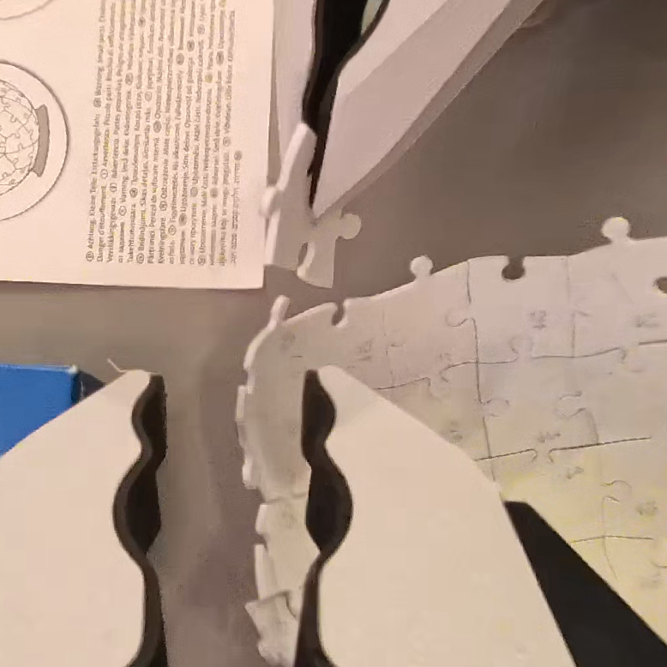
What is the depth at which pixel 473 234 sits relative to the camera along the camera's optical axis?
0.735 feet

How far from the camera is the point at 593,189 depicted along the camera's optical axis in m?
0.230

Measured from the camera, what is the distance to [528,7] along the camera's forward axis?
127mm

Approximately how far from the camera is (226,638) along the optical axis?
192mm

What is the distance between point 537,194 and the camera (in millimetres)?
228

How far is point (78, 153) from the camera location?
0.708ft

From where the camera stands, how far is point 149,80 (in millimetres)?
224

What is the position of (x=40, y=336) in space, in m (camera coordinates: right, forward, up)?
(-0.091, 0.204, -0.002)

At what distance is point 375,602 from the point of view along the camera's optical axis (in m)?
0.076

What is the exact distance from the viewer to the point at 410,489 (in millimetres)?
95
